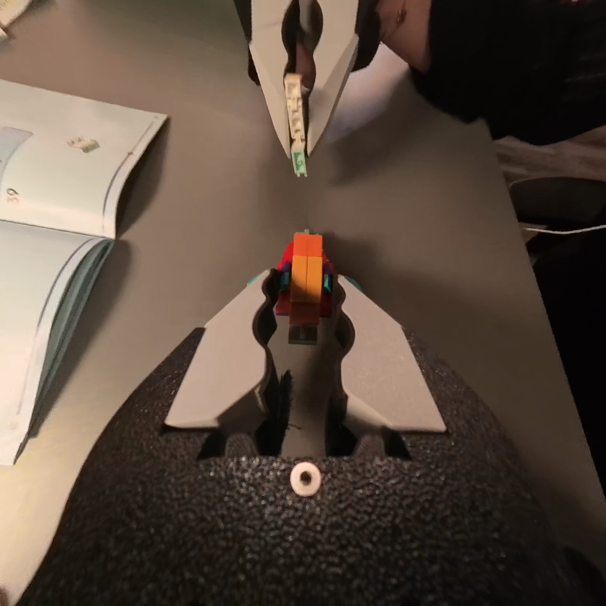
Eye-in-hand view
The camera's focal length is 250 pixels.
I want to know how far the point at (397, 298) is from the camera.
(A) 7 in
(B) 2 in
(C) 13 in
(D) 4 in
A
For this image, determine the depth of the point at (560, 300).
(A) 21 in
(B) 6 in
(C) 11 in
C
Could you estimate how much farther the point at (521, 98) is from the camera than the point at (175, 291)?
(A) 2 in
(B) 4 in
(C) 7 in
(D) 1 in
B
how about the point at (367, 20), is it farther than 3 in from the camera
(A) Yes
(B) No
A
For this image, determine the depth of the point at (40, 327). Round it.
5 in
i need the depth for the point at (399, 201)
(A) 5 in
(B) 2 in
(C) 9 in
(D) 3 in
C
